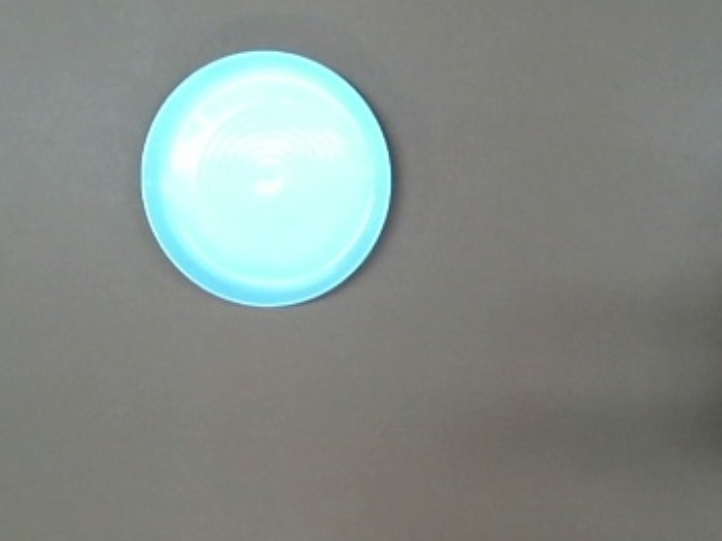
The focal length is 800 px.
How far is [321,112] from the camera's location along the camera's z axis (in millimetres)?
595

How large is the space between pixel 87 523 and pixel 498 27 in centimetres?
50.5

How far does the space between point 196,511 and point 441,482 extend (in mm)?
199

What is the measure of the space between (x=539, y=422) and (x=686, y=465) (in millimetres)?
119

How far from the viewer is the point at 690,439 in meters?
0.602

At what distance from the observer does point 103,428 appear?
63.7 centimetres

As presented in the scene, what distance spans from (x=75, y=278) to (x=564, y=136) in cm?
39.0

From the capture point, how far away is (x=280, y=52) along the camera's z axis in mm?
603

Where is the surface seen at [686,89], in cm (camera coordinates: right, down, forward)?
(23.7, -13.2, 58.3)

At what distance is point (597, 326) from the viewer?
0.601 meters

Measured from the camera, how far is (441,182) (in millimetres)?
602

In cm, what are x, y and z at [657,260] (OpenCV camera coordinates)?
(22.3, -0.7, 59.4)

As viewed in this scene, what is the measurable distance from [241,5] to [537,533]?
464 millimetres

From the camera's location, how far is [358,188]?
0.597m

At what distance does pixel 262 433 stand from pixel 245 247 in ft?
0.481

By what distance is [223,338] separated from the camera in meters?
0.624

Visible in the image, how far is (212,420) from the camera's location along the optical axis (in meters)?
0.630

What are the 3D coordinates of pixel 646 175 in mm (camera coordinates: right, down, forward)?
(212, -70, 590)
